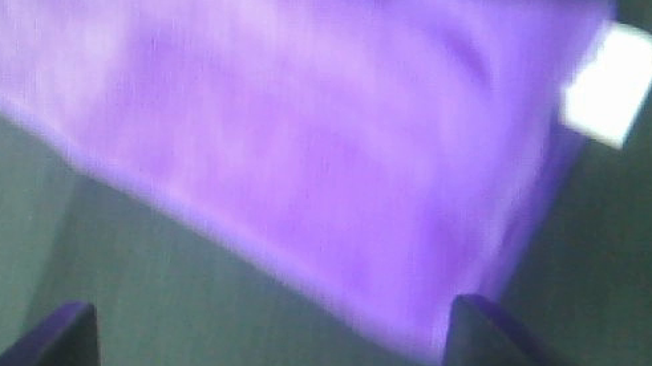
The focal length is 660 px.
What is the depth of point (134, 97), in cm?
26.8
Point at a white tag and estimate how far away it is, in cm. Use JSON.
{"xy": [604, 96], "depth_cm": 20.5}
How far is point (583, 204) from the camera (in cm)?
20.7
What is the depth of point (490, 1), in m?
0.22
